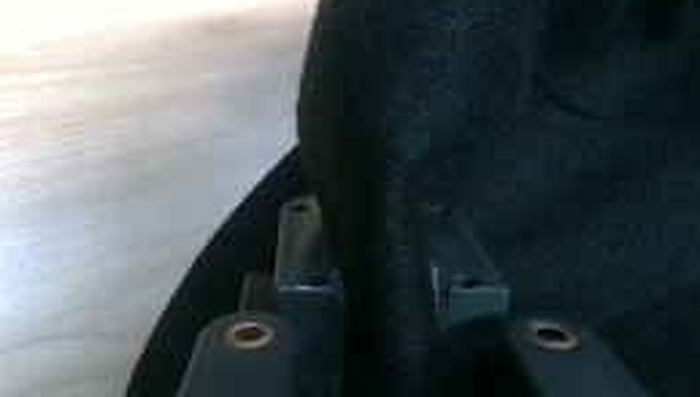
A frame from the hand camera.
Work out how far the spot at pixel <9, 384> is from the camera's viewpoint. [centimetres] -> Looks like 15.5 cm.
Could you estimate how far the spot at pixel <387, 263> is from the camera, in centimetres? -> Close to 8.1 cm.
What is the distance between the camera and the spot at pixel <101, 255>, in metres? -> Approximately 0.182 m.
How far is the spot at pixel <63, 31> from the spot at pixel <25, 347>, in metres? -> Looks like 0.117 m.
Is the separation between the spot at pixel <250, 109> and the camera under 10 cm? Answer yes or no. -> No.
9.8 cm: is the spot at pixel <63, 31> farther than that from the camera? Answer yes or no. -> Yes.
